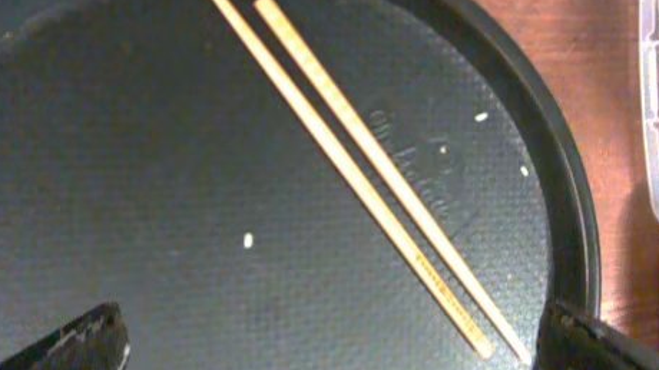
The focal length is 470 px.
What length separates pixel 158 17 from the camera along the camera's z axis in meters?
0.203

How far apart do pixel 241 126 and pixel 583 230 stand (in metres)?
0.193

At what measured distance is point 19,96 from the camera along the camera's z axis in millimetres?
192

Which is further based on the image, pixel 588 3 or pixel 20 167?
pixel 588 3

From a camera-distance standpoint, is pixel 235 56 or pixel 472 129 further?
pixel 472 129

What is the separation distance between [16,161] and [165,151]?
0.194ft

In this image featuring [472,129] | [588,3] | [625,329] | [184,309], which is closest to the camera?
[184,309]

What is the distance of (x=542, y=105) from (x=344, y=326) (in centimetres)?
15.4

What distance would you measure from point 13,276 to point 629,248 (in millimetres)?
335

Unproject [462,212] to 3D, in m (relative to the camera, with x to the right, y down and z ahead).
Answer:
(0.071, 0.015, 0.251)

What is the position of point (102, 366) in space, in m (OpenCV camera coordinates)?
(-0.042, 0.034, 0.089)

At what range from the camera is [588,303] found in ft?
0.850

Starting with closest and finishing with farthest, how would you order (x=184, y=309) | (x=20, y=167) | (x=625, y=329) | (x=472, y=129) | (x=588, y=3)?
(x=20, y=167) → (x=184, y=309) → (x=472, y=129) → (x=588, y=3) → (x=625, y=329)

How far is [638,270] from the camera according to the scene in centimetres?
29.3

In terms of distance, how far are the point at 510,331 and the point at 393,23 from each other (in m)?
0.182

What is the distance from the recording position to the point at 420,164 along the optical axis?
243mm

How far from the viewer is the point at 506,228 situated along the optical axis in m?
0.259

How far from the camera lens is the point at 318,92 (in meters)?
0.225

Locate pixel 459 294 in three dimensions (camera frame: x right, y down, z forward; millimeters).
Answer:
(70, 59, 254)

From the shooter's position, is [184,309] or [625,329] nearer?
[184,309]

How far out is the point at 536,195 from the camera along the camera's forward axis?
0.262m

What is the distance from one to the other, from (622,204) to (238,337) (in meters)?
0.242

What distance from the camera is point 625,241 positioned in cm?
28.9
